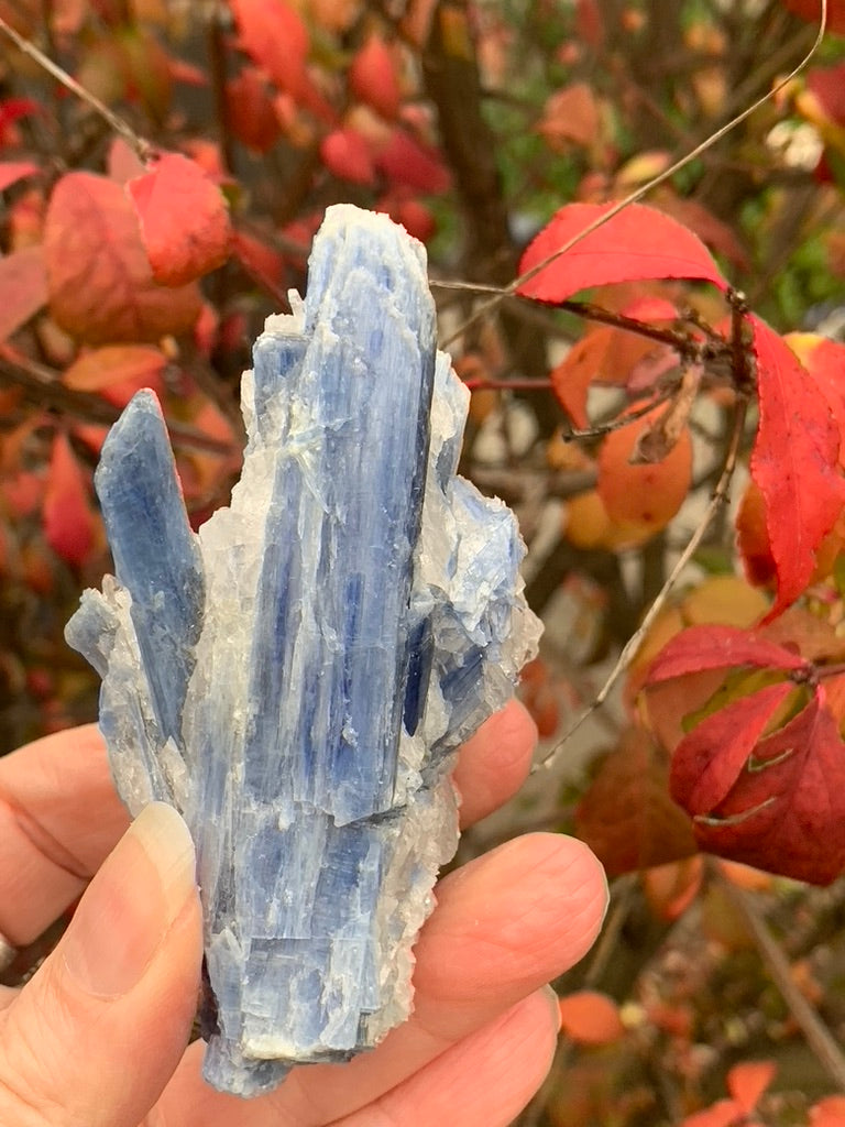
Work out how far the red leaf @ x=612, y=251 is from the camera's viewpoint.
1) 24.1 centimetres
2) 51.7 centimetres
3) 111.0 centimetres

1

